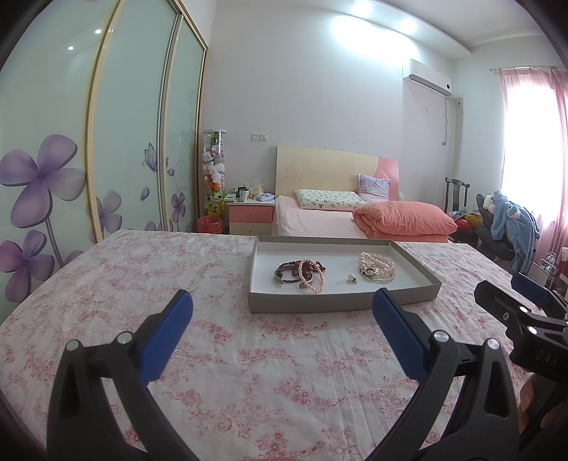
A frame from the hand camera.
Q1. Which is the more distant of the shallow grey tray at (340,301) and the small pearl earring at (351,278)? Answer in a sentence.
A1. As for the shallow grey tray at (340,301) and the small pearl earring at (351,278), the farther away is the small pearl earring.

Q2. what depth is the floral cloth at (142,276) at
Report lengths in meters. A rough figure will do. Answer in a sentence.
A2. The distance from the camera to the floral cloth at (142,276) is 0.3m.

Q3. Could you estimate how far the bed at (337,220) is from the camera, in meters? A rough figure will do. Answer in a sentence.
A3. In camera coordinates, the bed at (337,220) has a depth of 1.7m.

Q4. Find the depth of the pink nightstand at (250,216). Report lengths in meters. A rough figure will do. Answer in a sentence.
A4. The pink nightstand at (250,216) lies at roughly 2.1m from the camera.

Q5. farther from camera: the point at (327,154) or the point at (322,254)? Answer in a sentence.
A5. Out of the point at (327,154) and the point at (322,254), the one further from the camera is the point at (327,154).

Q6. Estimate, in the real 3D scene, the distance from the floral cloth at (142,276) to the bed at (337,220). Report lengths in meters. A rough figure will do. Answer in a sentence.
A6. The Euclidean distance from the floral cloth at (142,276) to the bed at (337,220) measures 1.6m.

Q7. How far apart, point to point, are the shallow grey tray at (340,301) and the small pearl earring at (351,278), in meters? A rough figure will do. Answer in a sentence.
A7. The small pearl earring at (351,278) lies at a distance from the shallow grey tray at (340,301) of about 0.1m.

